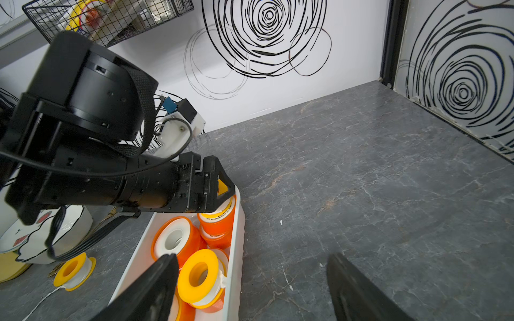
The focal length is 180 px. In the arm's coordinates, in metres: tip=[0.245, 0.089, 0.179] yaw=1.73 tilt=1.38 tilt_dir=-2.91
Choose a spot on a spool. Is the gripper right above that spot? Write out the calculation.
Spool: pixel (177, 239)
Where the gripper would land: below the image
Error right in the image ≈ -0.177 m
Error up in the image ≈ 0.111 m
Image right, in the arm's axes = (cos(yaw), sin(yaw)) = (cos(1.73), sin(1.73)) = (-0.159, 0.987)
Image up, in the arm's axes = (-sin(yaw), cos(yaw)) = (-0.987, -0.159)
Move = error right * image right + error up * image up = -0.177 * (-0.159, 0.987) + 0.111 * (-0.987, -0.159) = (-0.081, -0.192) m
Goal = tip + move = (0.245, 0.089) + (-0.081, -0.192) = (0.164, -0.103) m
Distance to move = sqrt((-0.081)^2 + (-0.192)^2) = 0.208 m
Lined up (within 0.02 m)? 0.208 >= 0.02, so no
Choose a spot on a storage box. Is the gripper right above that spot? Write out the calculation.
Storage box: pixel (142, 260)
Where the gripper would land: below the image
Error right in the image ≈ -0.220 m
Error up in the image ≈ 0.081 m
Image right, in the arm's axes = (cos(yaw), sin(yaw)) = (cos(1.73), sin(1.73)) = (-0.159, 0.987)
Image up, in the arm's axes = (-sin(yaw), cos(yaw)) = (-0.987, -0.159)
Move = error right * image right + error up * image up = -0.220 * (-0.159, 0.987) + 0.081 * (-0.987, -0.159) = (-0.045, -0.230) m
Goal = tip + move = (0.245, 0.089) + (-0.045, -0.230) = (0.200, -0.141) m
Distance to move = sqrt((-0.045)^2 + (-0.230)^2) = 0.234 m
Lined up (within 0.02 m)? 0.234 >= 0.02, so no
